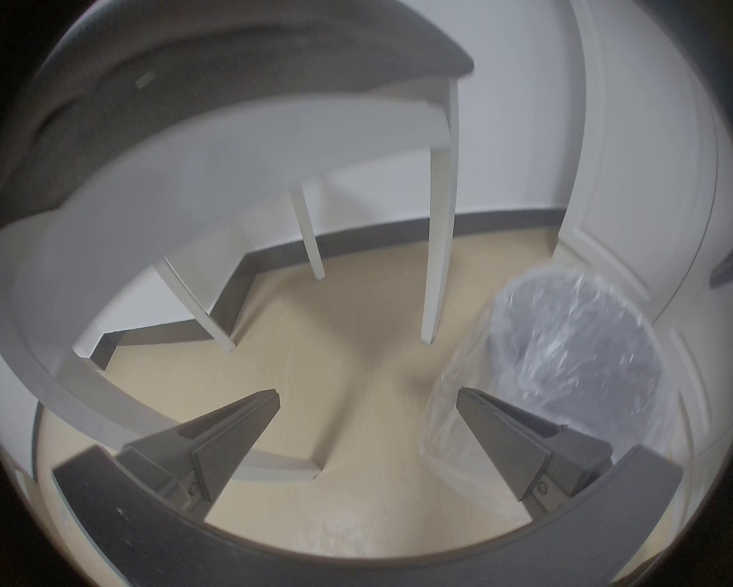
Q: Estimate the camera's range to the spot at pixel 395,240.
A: Approx. 26.8 inches
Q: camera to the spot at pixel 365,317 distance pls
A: Approx. 18.9 inches
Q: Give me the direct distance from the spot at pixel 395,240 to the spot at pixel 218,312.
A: Approx. 23.5 inches
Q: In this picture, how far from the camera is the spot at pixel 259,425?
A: Approx. 2.9 inches
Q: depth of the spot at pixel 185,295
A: Approx. 13.1 inches
